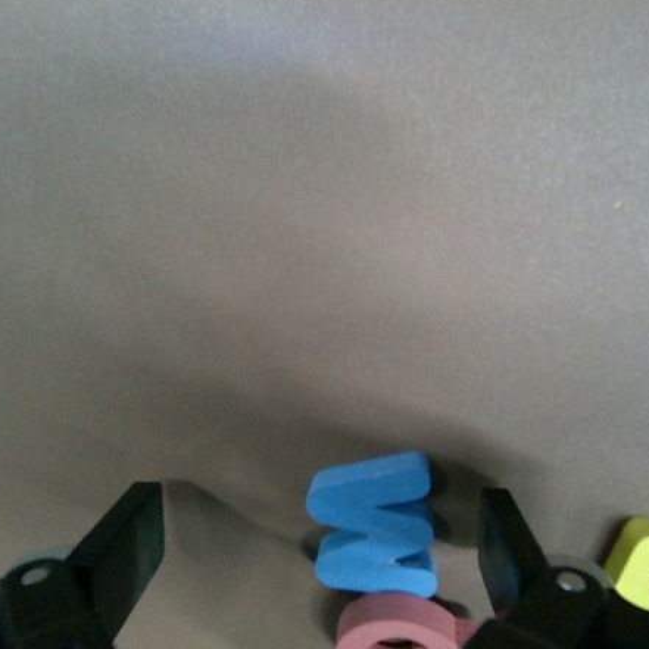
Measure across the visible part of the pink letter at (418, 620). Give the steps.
Real size ~ 3.7 cm
Edges: (339, 620), (473, 620)
Size in pixels = 473 - 339 = 134 px
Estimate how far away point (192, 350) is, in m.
0.142
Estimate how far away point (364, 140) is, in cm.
12.7
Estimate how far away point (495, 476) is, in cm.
14.5
